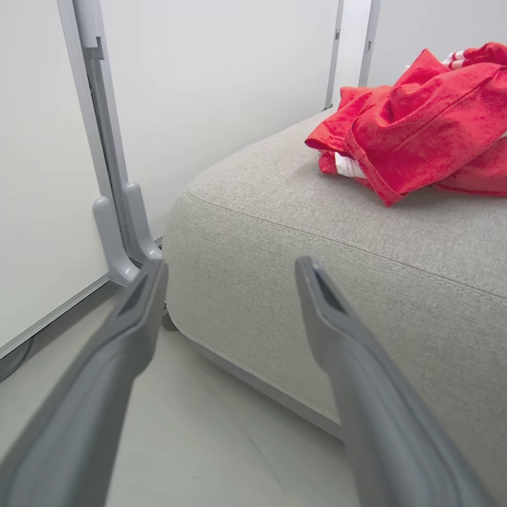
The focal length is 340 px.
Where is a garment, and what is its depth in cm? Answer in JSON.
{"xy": [460, 129], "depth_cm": 28.7}
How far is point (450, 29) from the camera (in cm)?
103.2
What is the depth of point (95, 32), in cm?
54.0
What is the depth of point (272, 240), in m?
0.364
